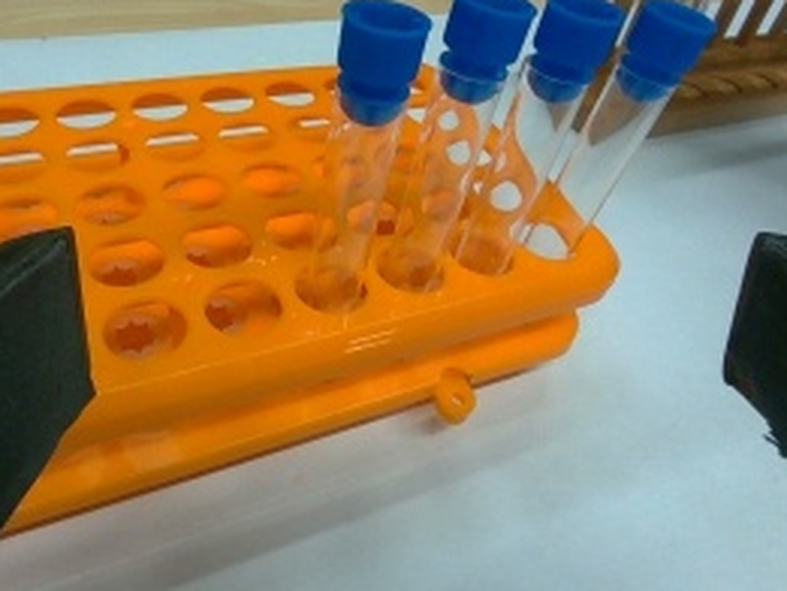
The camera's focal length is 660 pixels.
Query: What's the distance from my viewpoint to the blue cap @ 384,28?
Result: 12.0 cm
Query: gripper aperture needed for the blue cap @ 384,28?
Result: 1.4 cm
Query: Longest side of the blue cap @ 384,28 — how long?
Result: 2.3 cm
